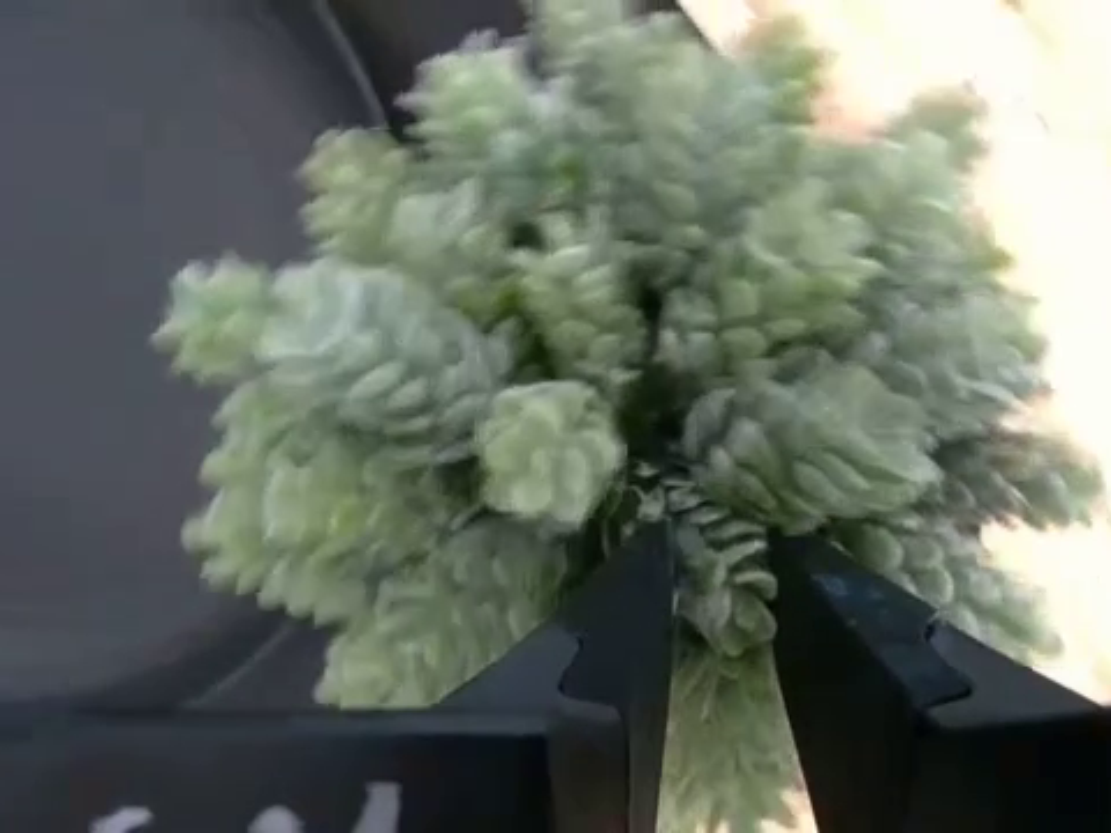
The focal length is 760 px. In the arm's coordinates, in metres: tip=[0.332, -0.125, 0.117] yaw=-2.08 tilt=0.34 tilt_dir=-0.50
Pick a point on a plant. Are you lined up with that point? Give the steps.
Plant: pixel (649, 308)
Spot straight below the gripper: (728, 550)
Gap right in the picture ≈ -0.011 m
Gap up in the picture ≈ 0.035 m
Picture right, in the arm's axes = (cos(yaw), sin(yaw)) = (cos(-2.08), sin(-2.08)) = (-0.487, -0.873)
Picture up, in the arm's axes = (-sin(yaw), cos(yaw)) = (0.873, -0.487)
Move = gap right × picture right + gap up × picture up = -0.011 × (-0.487, -0.873) + 0.035 × (0.873, -0.487) = (0.036, -0.007) m
Target = tip + move = (0.332, -0.125) + (0.036, -0.007) = (0.368, -0.132) m
Distance to move = √(0.036² + (-0.007)²) = 0.037 m
Lined up (within 0.02 m)? 0.037 ≥ 0.02, so no
